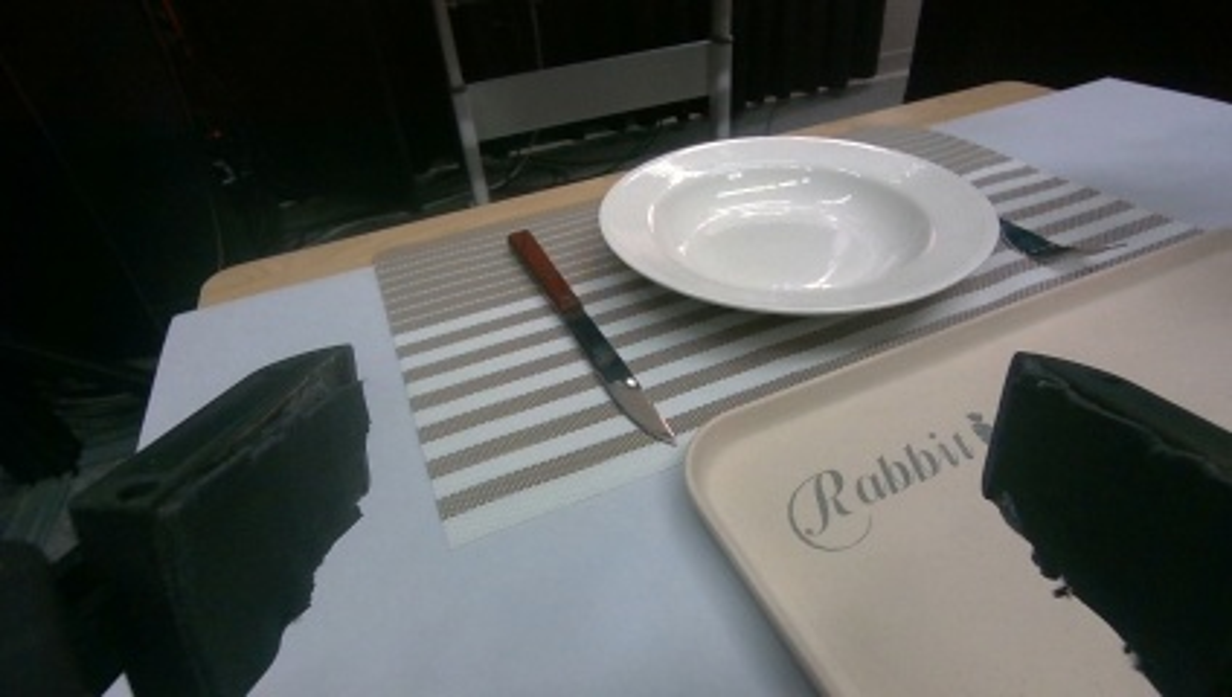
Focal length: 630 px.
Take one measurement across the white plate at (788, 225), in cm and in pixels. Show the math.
Physical size ≈ 20.5 cm
Opposite edges: (602, 225), (995, 225)
Apparent size = 995 − 602 = 393 px
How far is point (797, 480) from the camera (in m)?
0.242
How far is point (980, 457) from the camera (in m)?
0.244
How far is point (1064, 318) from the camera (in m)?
0.308
